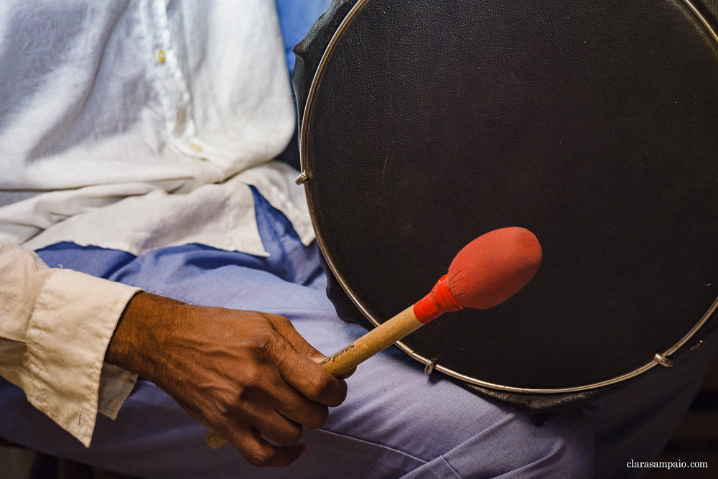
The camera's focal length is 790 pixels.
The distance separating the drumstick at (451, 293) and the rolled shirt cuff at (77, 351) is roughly 14 in.
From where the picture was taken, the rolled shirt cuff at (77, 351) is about 28 in away.
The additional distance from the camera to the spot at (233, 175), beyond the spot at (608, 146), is 13 in.
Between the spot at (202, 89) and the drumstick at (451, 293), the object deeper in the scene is the spot at (202, 89).
